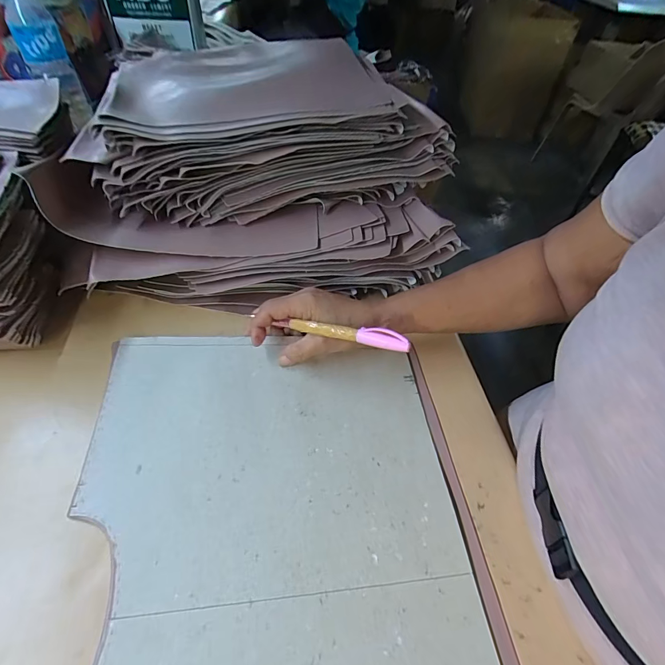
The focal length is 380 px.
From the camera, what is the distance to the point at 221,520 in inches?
10.86

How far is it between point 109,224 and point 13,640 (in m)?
0.341

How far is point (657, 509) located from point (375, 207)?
37.8cm

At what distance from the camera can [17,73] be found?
0.585 m

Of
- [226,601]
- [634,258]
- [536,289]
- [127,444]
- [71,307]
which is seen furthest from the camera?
[71,307]

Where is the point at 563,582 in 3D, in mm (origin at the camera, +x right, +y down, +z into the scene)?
(148, 160, 242)

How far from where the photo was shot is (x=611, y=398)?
0.618 feet

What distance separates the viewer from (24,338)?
342 mm

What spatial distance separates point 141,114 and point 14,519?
0.363 m

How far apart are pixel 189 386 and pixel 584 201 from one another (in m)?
2.053

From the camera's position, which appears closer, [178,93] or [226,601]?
[226,601]

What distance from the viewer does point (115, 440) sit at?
0.998 feet

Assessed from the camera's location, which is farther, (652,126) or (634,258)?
(652,126)

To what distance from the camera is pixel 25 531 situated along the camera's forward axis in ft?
0.863

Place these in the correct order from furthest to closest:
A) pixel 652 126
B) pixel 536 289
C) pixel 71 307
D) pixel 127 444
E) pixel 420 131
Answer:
pixel 652 126, pixel 420 131, pixel 71 307, pixel 536 289, pixel 127 444

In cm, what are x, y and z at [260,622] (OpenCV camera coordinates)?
(-4.5, 18.4, 23.9)

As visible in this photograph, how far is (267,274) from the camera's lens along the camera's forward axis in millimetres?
395

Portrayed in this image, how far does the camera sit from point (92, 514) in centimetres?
27.1

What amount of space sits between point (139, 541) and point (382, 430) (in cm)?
20.1

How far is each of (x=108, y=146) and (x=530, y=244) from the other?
1.338 ft

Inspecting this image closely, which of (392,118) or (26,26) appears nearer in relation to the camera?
(392,118)

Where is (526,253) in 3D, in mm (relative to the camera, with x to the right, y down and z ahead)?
(178, -72, 347)

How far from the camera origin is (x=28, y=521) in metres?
0.268
